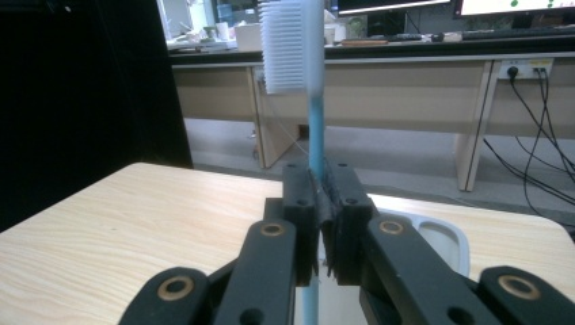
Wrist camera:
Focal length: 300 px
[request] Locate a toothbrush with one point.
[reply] (x=313, y=102)
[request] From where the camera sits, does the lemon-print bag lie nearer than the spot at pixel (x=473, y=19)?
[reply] not in the image
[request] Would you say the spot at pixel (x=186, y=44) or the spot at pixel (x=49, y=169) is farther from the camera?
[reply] spot at pixel (x=186, y=44)
